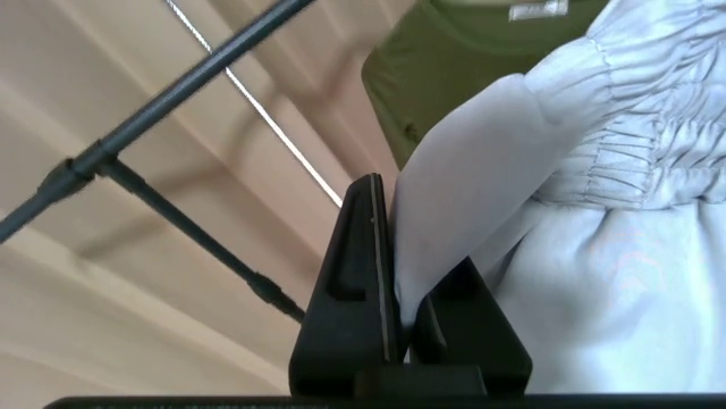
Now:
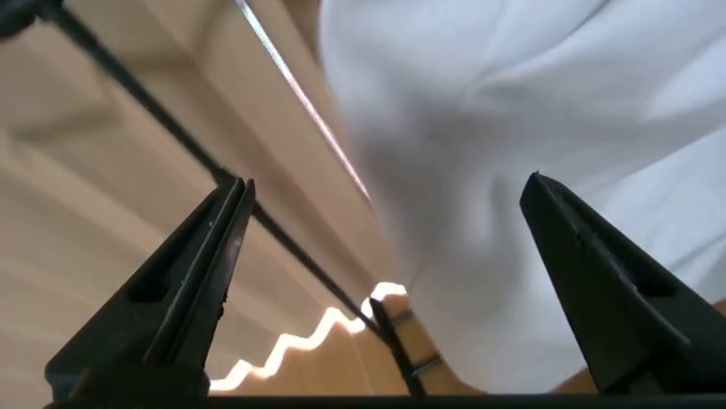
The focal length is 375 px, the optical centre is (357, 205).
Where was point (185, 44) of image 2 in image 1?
[218, 154]
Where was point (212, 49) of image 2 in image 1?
[244, 157]
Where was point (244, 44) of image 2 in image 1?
[272, 151]
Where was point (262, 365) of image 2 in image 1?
out of view
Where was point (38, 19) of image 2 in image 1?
[97, 176]
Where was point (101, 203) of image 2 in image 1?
[149, 302]
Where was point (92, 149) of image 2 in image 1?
[141, 256]
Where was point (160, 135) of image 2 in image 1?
hidden
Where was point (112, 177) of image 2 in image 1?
[159, 278]
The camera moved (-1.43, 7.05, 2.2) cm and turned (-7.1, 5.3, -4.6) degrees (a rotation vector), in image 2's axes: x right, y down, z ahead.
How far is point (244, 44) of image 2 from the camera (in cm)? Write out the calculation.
In image 1: (272, 151)
Lens distortion: small
With the camera's turn undone = (272, 151) rotated by (7.1, -5.3, 4.6) degrees = (239, 92)
Parallax in y = 92 - 44 = 48 px
Pixels from centre = 92 - 205 = -113 px
Depth = (focal length * move down - pixels from centre * move ahead) / parallax = (375 * 7.05 - (-113) * 2.2) / 48 = (2643.75 - (-248.6)) / 48 = 2892.35 / 48 = 60.3 cm
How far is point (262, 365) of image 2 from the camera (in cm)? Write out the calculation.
In image 1: out of view, so can't triangulate
Depth by eye ≈ 134.5 cm
